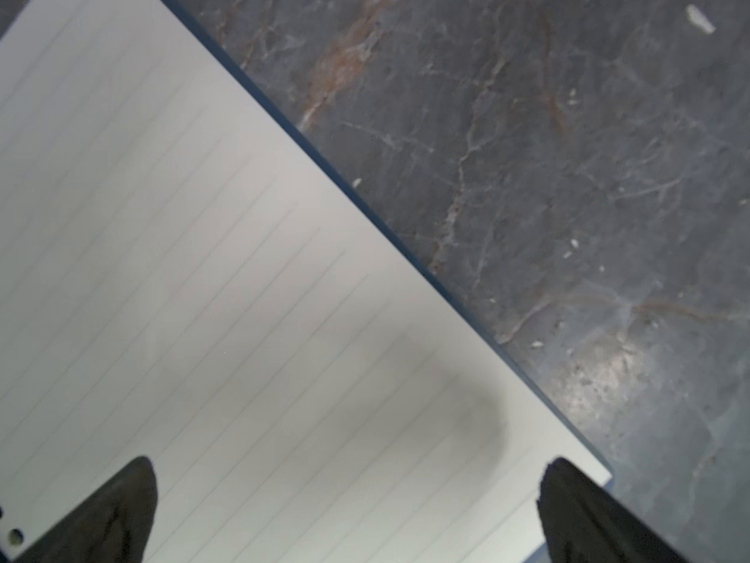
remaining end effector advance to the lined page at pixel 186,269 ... 4 centimeters
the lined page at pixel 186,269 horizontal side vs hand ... Left
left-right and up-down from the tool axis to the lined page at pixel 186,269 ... Left: 5 centimeters, then up: 3 centimeters
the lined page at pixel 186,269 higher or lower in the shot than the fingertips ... Higher
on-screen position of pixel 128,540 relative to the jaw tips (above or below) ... Below
